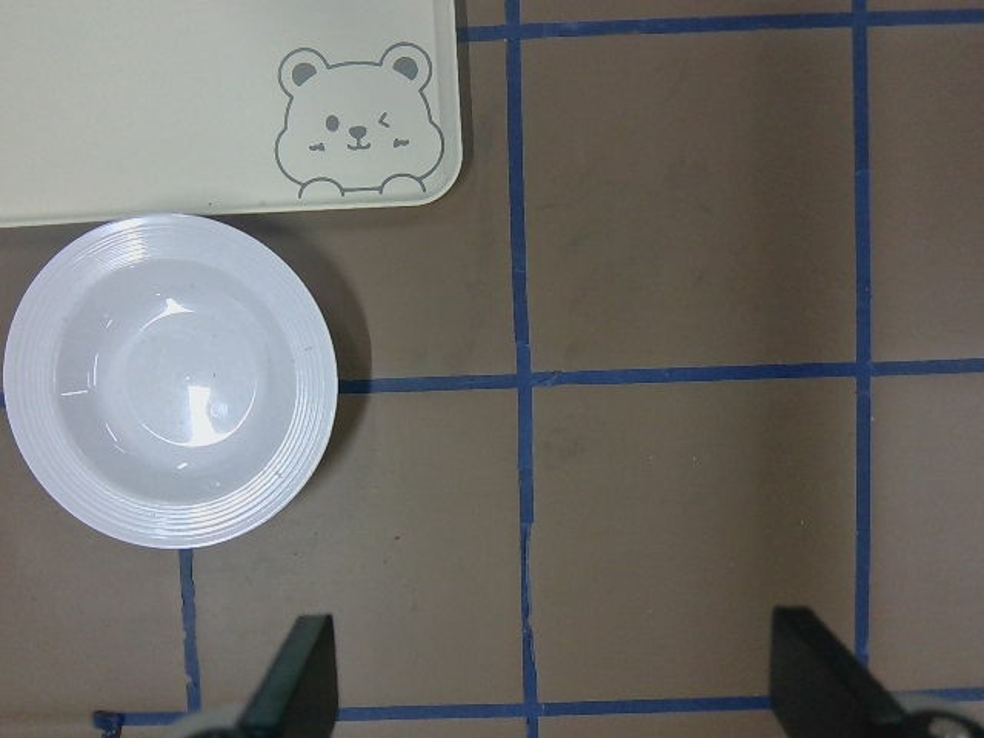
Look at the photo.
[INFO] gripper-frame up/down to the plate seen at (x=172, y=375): Up 15 millimeters.
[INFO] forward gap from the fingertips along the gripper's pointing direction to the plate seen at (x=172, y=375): 343 millimeters.
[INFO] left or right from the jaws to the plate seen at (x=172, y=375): Left.
